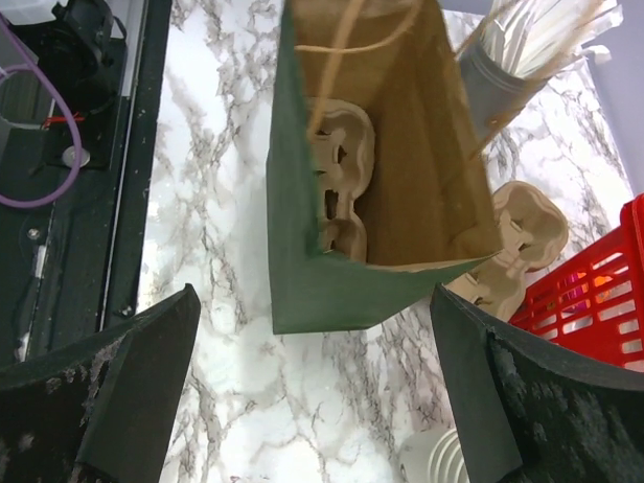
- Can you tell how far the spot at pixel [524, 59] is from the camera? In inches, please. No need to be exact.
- Depth: 19 inches.
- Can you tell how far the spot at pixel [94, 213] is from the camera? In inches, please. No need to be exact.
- Depth: 19 inches.
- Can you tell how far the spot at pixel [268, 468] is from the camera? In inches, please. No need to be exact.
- Depth: 16 inches.
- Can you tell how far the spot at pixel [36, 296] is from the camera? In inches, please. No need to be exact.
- Depth: 17 inches.
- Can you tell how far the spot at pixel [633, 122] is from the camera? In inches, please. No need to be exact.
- Depth: 26 inches.
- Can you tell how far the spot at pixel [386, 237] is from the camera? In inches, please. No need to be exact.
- Depth: 16 inches.
